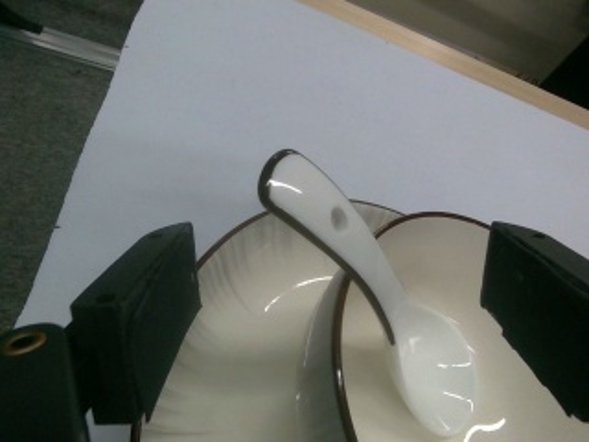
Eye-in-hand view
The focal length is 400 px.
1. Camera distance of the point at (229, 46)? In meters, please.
That's 0.262 m.
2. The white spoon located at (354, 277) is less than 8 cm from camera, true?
No
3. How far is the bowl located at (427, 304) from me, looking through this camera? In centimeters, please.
That's 15.7 cm.
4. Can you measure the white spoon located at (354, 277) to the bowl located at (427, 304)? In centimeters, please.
Around 6.5 cm.
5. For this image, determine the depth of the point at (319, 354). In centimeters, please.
The depth is 9.6 cm.
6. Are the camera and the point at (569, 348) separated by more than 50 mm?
Yes
